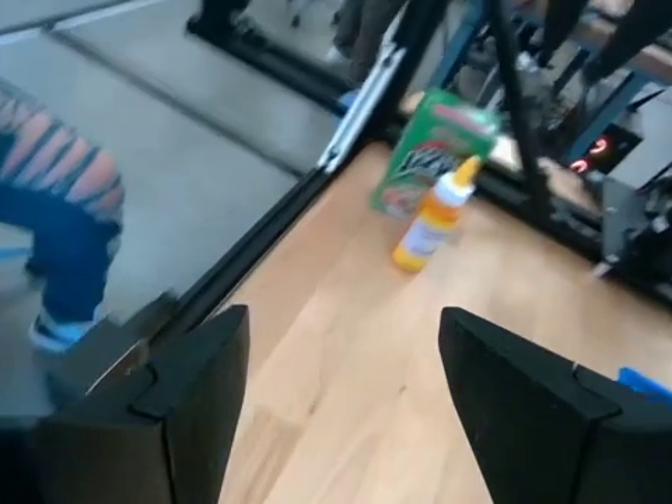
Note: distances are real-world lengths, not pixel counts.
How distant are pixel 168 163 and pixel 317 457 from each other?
1558mm

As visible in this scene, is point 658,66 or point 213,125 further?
point 213,125

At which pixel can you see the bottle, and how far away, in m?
(433, 224), 0.391 m

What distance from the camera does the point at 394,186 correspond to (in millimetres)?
458

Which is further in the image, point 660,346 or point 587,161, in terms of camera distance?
point 587,161

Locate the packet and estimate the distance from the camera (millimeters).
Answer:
[437, 147], 415 millimeters

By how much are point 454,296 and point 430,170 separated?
119 millimetres

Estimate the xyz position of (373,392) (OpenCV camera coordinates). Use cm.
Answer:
(2.7, 10.2, 33.4)

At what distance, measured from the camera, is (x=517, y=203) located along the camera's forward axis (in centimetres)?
54.7

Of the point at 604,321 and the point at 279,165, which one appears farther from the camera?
the point at 279,165

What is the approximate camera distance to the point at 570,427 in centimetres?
6.4

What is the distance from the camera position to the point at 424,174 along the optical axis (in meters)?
0.437

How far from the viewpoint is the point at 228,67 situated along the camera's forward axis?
2.240 meters

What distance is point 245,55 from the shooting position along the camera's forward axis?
0.584 meters

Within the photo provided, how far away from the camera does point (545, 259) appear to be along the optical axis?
518 millimetres

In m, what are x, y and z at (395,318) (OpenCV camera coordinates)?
(0.049, 0.056, 0.387)

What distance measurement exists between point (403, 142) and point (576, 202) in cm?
31.3

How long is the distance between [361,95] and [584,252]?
1.028ft

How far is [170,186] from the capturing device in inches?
62.01
